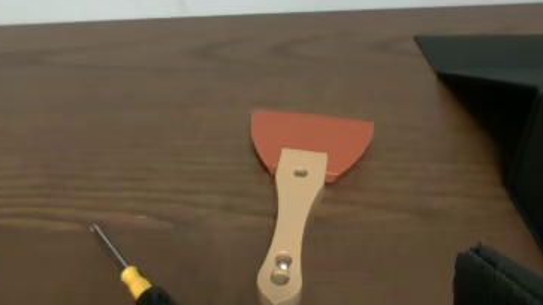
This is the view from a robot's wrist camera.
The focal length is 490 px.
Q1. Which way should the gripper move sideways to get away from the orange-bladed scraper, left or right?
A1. left

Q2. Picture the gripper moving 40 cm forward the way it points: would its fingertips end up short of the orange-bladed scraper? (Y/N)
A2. N

